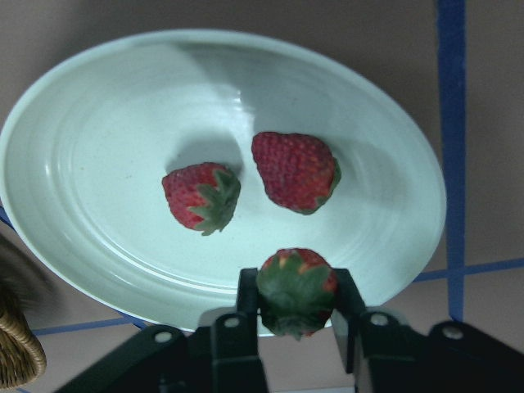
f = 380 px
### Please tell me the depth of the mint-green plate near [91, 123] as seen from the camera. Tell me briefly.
About 151mm from the camera.

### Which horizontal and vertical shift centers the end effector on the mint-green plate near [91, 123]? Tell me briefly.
Move 82mm to the left and 67mm up.

